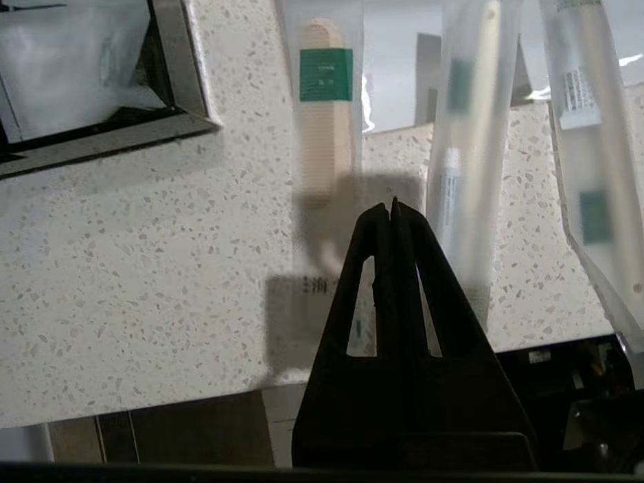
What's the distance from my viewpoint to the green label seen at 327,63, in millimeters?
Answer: 240 mm
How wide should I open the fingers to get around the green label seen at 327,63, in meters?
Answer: 0.028 m
